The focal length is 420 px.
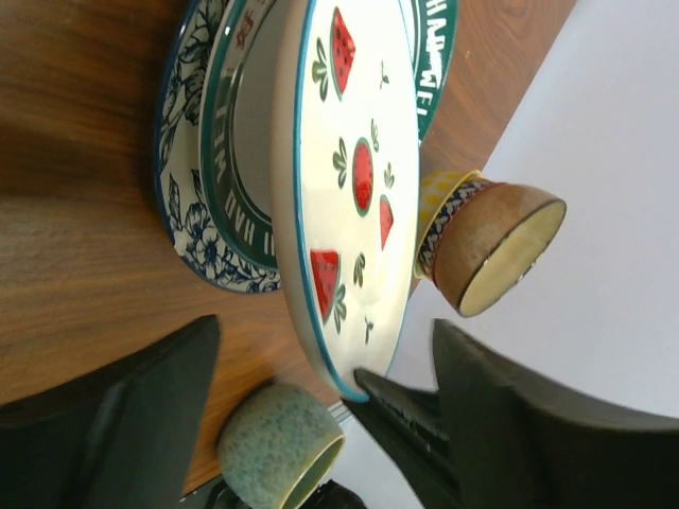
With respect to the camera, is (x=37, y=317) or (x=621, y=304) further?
(x=621, y=304)

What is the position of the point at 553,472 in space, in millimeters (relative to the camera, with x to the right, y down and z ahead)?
(32, 33, 64)

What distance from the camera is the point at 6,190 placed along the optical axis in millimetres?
141

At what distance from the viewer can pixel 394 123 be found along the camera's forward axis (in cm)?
23.2

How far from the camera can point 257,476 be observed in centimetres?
33.5

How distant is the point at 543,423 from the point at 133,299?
20.3 cm

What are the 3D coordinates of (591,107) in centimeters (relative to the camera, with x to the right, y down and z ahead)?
(36.8, -22.6, 61.4)

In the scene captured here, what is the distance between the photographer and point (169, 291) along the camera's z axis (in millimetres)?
229

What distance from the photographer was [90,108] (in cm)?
14.9

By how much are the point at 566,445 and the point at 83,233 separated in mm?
185

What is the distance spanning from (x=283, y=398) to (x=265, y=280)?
0.157 metres

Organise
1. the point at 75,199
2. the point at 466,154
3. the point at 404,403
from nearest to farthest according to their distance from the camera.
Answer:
the point at 75,199 → the point at 404,403 → the point at 466,154

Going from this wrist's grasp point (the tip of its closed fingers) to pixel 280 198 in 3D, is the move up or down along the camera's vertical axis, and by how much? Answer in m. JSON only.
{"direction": "up", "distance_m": 0.041}

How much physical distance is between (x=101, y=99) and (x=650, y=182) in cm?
67.7

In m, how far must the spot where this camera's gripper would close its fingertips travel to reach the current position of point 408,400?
0.069

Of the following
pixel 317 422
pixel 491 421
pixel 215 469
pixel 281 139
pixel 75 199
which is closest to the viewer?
pixel 491 421

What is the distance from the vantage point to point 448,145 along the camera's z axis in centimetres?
45.5

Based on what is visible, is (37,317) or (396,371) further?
(396,371)

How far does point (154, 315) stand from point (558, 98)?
658mm

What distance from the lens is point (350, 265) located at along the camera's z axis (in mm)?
194

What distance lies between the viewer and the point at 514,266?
40.7 centimetres

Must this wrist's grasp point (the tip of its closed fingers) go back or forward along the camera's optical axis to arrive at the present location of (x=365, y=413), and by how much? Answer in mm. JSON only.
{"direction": "forward", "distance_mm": 37}

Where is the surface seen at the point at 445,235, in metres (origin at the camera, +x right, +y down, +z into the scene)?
(0.083, -0.018, 0.346)

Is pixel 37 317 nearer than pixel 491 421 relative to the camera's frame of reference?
No

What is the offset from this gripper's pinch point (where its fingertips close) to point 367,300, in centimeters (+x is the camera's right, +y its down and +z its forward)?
(1.9, -0.2, 7.2)

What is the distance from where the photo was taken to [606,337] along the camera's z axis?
603 mm

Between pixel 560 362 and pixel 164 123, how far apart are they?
65.8 cm
